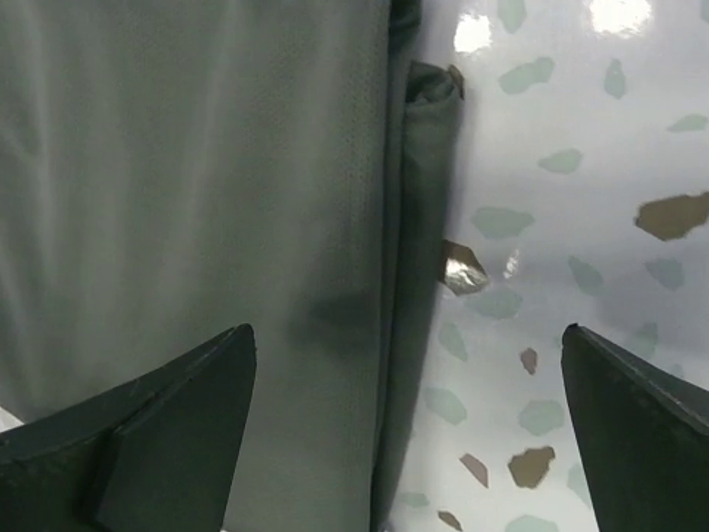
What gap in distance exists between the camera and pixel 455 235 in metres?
0.165

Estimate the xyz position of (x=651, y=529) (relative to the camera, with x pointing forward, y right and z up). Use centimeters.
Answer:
(9.1, 4.9, -4.4)

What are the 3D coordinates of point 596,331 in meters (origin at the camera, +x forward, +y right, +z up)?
(0.153, 0.067, -0.018)

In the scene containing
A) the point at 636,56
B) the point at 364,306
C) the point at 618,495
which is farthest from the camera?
the point at 364,306

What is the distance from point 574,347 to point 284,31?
11.3 cm

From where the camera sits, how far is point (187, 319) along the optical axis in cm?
21.0

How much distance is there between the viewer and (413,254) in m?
0.166

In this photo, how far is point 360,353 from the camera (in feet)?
0.564

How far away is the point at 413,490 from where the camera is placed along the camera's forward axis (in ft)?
0.685

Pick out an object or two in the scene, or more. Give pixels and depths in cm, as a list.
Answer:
- cloth (166,160): 19.6 cm

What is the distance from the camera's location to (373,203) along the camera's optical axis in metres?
0.154

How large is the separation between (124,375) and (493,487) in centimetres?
15.3

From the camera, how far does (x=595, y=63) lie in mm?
131

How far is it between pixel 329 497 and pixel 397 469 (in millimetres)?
25

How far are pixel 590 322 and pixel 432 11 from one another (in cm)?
9.3

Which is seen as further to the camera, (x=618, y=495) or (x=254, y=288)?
(x=254, y=288)

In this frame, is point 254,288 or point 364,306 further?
point 254,288

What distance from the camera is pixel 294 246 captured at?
0.562 ft
